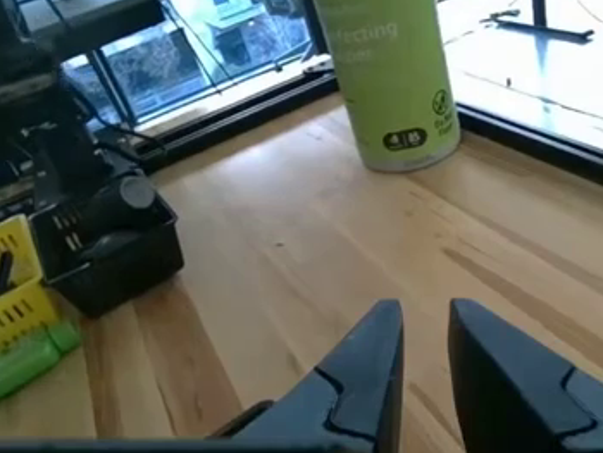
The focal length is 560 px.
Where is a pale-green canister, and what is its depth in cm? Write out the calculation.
Position in the image: (379, 40)
Edges: (333, 58), (440, 32)
Size in pixels = √((440 − 333)² + (58 − 32)²) = 110 px
Actual size ≈ 9.7 cm
Distance from the camera = focal length × actual size ÷ size in pixels = 560 × 9.7 ÷ 110 = 49.4 cm
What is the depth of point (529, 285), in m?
0.376
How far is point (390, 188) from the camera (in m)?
0.527
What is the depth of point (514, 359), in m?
0.077
